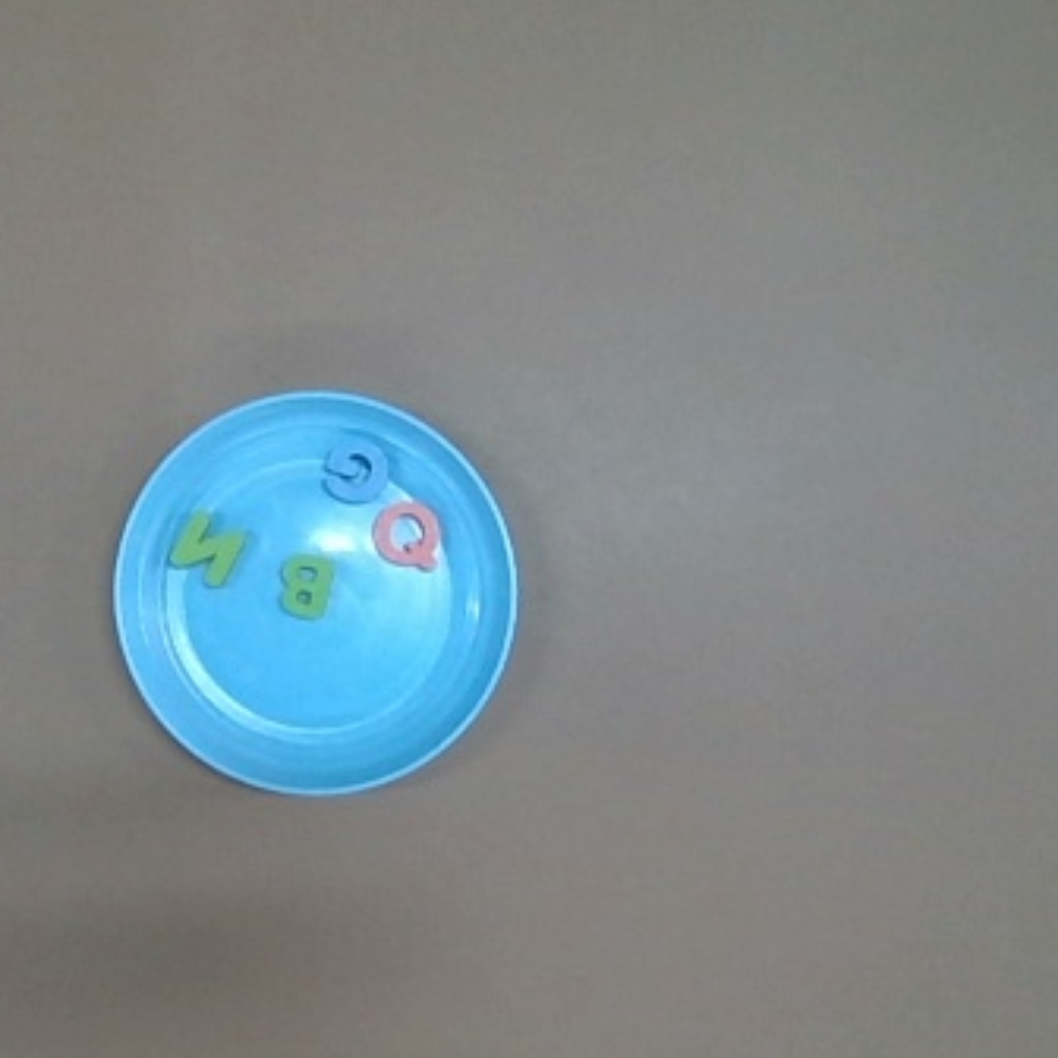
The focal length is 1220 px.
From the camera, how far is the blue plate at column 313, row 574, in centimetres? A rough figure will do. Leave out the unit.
62
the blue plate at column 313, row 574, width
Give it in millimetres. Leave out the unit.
197
